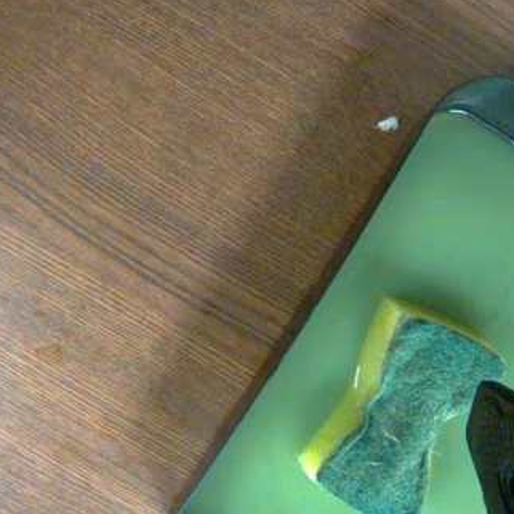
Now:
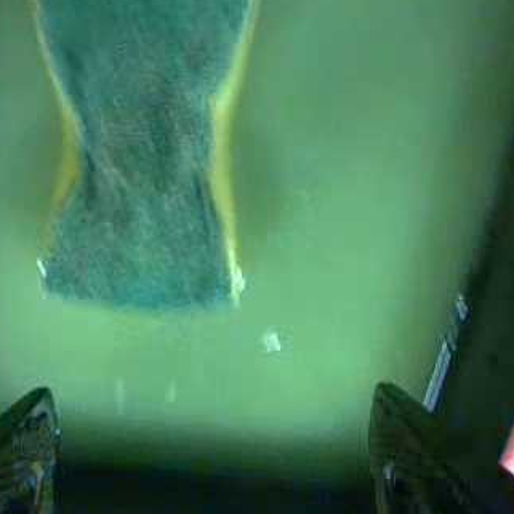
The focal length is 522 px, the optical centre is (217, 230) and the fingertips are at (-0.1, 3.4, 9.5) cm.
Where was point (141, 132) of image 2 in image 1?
[413, 422]
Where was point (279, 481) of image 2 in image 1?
out of view
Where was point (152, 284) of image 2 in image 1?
[382, 506]
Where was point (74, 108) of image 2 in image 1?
[382, 394]
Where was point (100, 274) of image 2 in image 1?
[354, 487]
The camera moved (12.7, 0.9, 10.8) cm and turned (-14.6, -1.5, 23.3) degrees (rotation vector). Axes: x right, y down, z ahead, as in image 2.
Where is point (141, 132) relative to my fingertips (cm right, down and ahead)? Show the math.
Same point in image 1: (413, 422)
Lens distortion: small
Without the rotation = (413, 422) rotated by (14.6, 1.5, -23.3) degrees = (453, 195)
Disparity in x = 453 - 141 = 312 px
Pixels from centre = 453 - 217 = 236 px
Depth = (focal length × move right - pixels from centre × move ahead) / disparity = (522 × 12.7 - 236 × 10.8) / 312 = (6629.4 - 2548.8) / 312 = 4080.6 / 312 = 13.1 cm
Right of the camera = (x - centre x) × depth / focal length = (141 - 217) × 13.1 / 522 = -1.9 cm
Down from the camera = (y - centre y) × depth / focal length = (132 - 230) × 13.1 / 522 = -2.5 cm
From the fingertips = (right, down, depth) - fingertips = (-1.9, -2.5, 13.1) - (-0.1, 3.4, 9.5) = (-1.8, -5.9, 3.6) cm
Between the fingers? no
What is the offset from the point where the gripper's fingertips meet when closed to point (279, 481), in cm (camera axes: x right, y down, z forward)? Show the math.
Same point in image 1: out of view, so can't triangulate
Depth by eye ≈ 19.3 cm
Right of the camera = (x - centre x) × depth / focal length = (279 - 217) × 19.3 / 522 = 2.3 cm
Down from the camera = (y - centre y) × depth / focal length = (481 - 230) × 19.3 / 522 = 9.3 cm
From the fingertips = (right, down, depth) - fingertips = (2.3, 9.3, 19.3) - (-0.1, 3.4, 9.5) = (2.4, 5.9, 9.8) cm
Between the fingers? no
